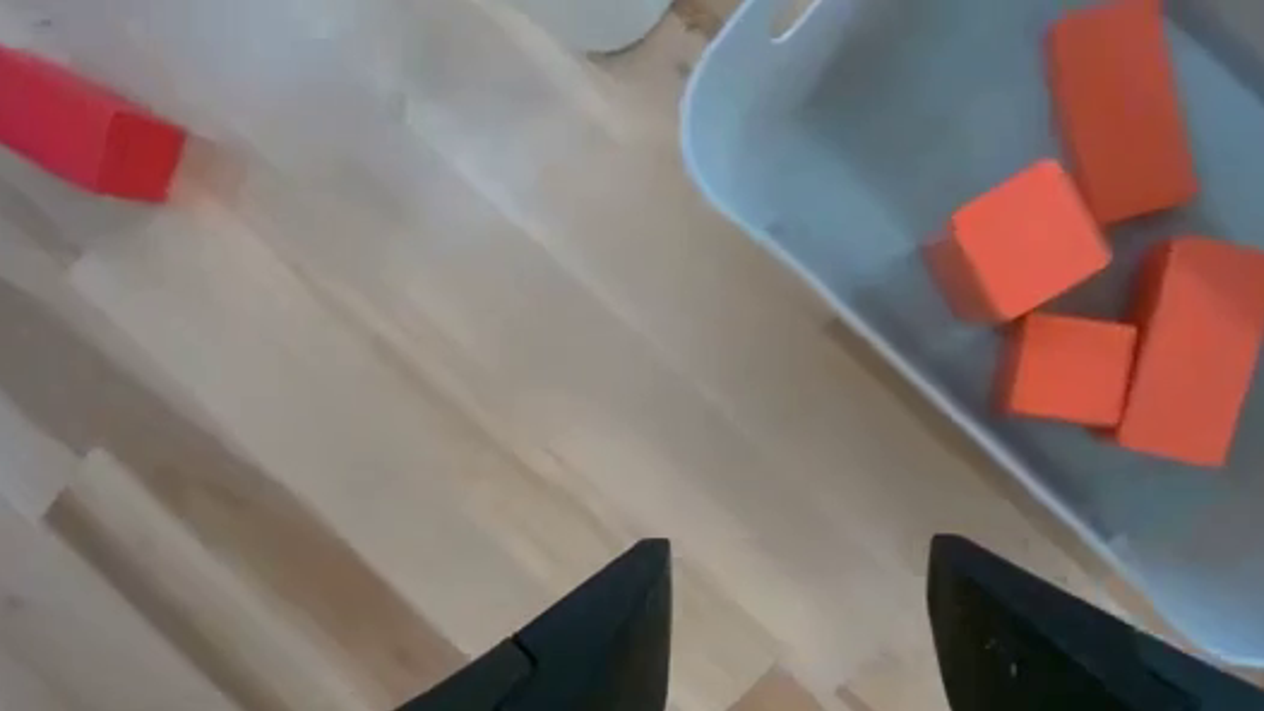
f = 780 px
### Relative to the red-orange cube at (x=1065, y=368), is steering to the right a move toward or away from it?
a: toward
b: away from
a

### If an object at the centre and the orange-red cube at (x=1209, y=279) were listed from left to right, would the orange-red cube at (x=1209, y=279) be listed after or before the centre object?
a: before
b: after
b

